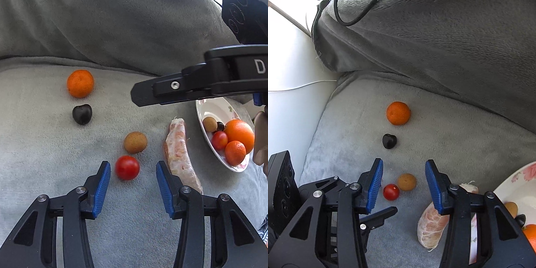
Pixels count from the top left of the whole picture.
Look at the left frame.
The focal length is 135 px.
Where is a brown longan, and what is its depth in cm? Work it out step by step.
Pixel: (135, 142)
Edge pixels: (123, 146), (147, 138)
Apparent span = √((147 − 123)² + (146 − 138)²) = 25 px
Physical span ≈ 2.7 cm
Distance = focal length × physical span ÷ apparent span = 135 × 2.7 ÷ 25 = 14.6 cm
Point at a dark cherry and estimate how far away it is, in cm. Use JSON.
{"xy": [82, 114], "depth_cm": 14.4}
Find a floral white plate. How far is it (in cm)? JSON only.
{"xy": [214, 109], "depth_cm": 25.8}
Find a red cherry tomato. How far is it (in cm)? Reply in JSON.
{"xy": [127, 167], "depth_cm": 12.7}
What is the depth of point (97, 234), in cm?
9.9
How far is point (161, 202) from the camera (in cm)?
13.8
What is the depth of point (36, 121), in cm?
13.1
